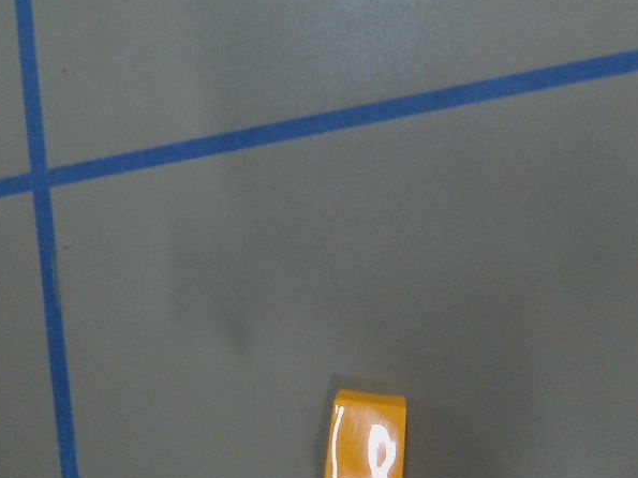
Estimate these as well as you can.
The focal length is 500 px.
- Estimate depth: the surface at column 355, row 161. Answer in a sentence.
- The camera sees the surface at column 355, row 161 at a depth of 0.244 meters.
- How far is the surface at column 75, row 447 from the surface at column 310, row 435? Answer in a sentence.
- The distance from the surface at column 75, row 447 to the surface at column 310, row 435 is 0.122 meters.
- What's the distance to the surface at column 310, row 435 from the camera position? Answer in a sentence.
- As far as I can tell, the surface at column 310, row 435 is 0.238 meters from the camera.
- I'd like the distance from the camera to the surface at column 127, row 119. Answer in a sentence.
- From the viewpoint of this photo, the surface at column 127, row 119 is 0.263 meters away.
